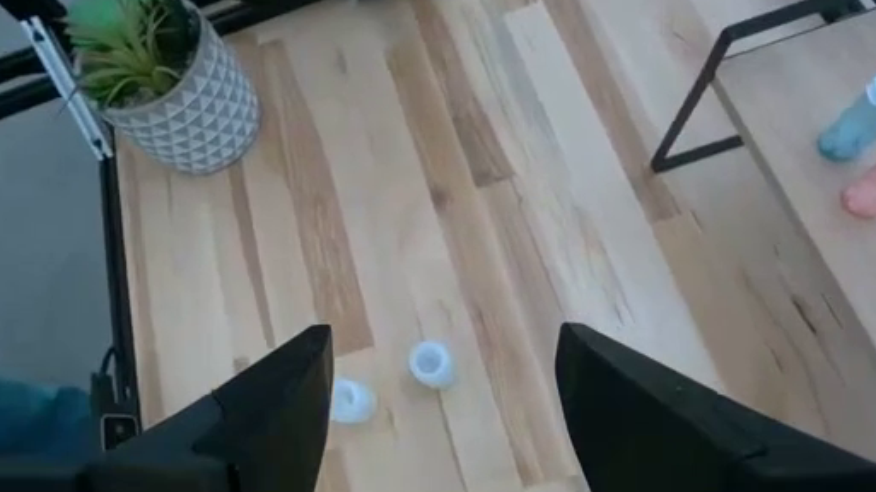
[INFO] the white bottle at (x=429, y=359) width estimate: 1.4 inches
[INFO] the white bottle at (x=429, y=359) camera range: 17.5 inches
